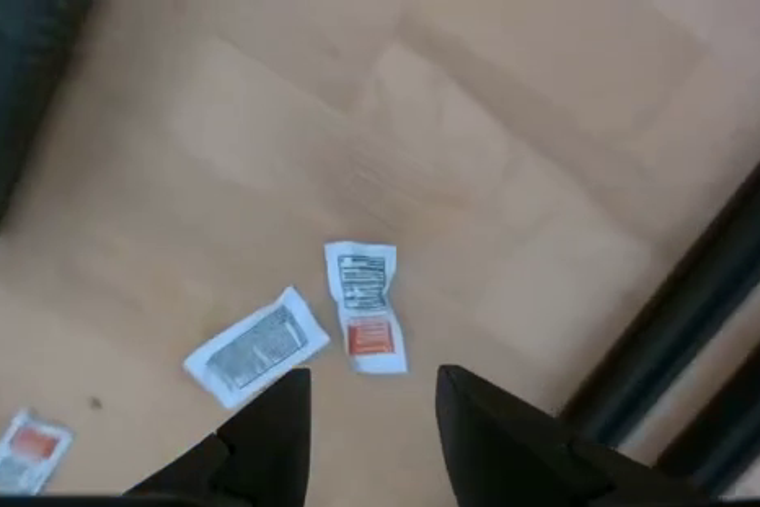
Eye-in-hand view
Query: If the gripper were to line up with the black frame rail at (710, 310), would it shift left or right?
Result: right
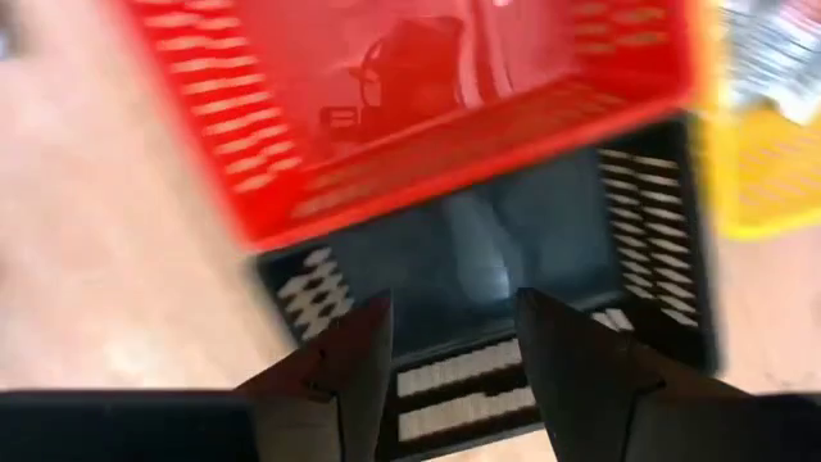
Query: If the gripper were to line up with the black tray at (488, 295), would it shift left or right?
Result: right
